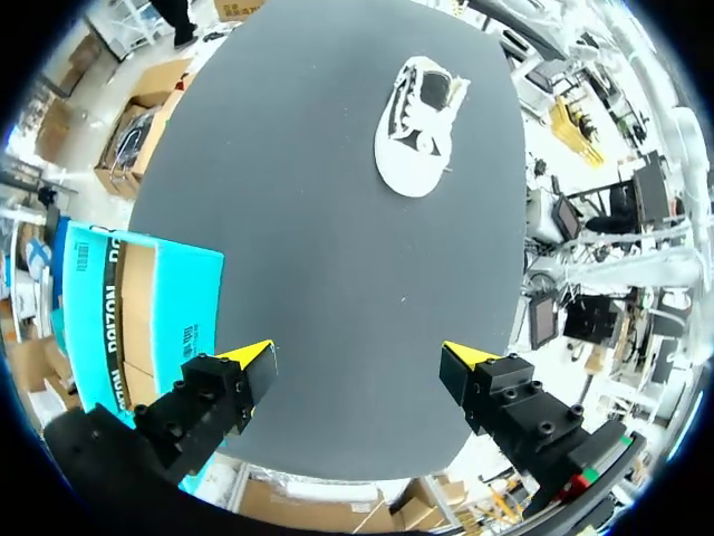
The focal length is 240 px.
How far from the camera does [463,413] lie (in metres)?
0.332

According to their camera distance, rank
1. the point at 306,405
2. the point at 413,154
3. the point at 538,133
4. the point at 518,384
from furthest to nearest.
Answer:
the point at 538,133 → the point at 306,405 → the point at 413,154 → the point at 518,384

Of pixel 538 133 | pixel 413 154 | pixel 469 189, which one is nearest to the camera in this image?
pixel 413 154

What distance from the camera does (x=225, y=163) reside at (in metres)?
0.282

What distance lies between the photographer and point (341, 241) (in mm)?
305

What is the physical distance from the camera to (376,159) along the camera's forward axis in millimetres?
305

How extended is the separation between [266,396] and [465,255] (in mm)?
367

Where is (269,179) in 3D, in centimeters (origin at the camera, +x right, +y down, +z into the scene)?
(-12.3, -11.3, 29.2)

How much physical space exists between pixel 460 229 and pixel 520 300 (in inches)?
33.54

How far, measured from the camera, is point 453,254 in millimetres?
329

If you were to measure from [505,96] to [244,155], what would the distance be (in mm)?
559

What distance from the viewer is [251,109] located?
28.7cm

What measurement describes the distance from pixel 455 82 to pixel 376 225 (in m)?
0.245

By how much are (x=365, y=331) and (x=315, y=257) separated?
11.8 cm

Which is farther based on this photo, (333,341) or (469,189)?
(469,189)

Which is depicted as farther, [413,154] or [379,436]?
[379,436]

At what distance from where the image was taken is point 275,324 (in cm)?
29.1

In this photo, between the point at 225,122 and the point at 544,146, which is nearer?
the point at 225,122

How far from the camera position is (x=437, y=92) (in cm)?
24.3

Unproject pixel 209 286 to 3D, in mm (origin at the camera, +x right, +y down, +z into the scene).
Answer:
(-185, 30, 248)

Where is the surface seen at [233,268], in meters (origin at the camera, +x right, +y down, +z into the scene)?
(-0.168, 0.009, 0.284)

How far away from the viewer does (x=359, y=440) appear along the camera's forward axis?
0.304 metres

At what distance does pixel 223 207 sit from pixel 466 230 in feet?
1.172
